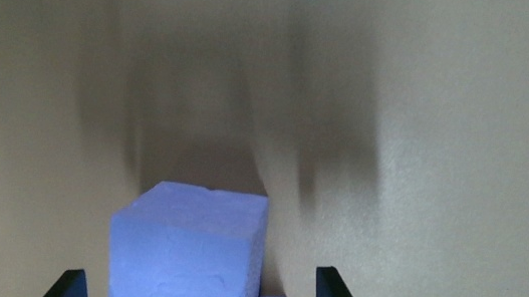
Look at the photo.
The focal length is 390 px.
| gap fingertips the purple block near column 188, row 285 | 1.6 centimeters |
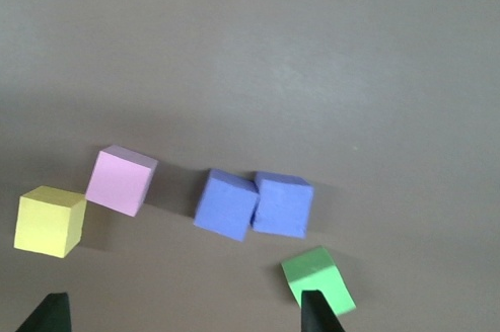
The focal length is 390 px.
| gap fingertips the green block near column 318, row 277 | 32.9 centimeters |
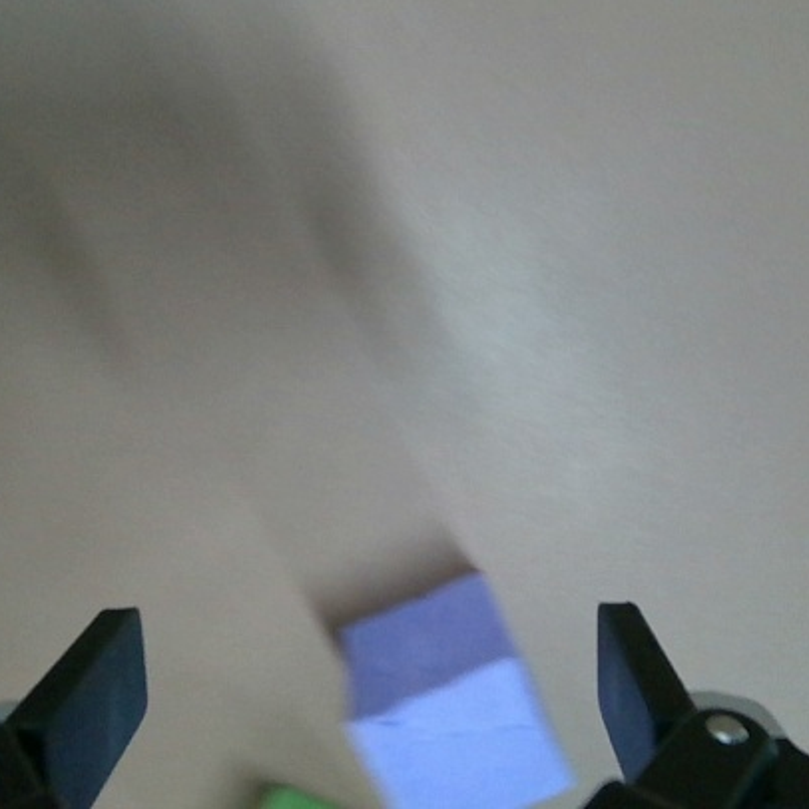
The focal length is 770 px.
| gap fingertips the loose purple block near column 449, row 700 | 11.2 centimeters |
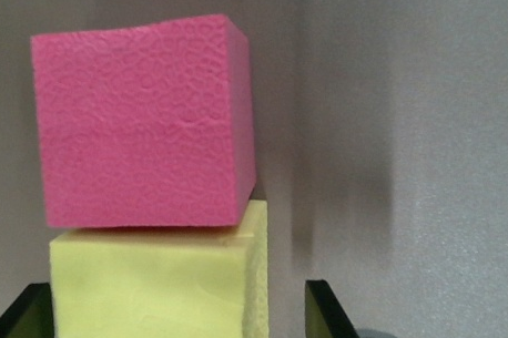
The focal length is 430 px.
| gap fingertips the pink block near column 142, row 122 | 7.5 centimeters |
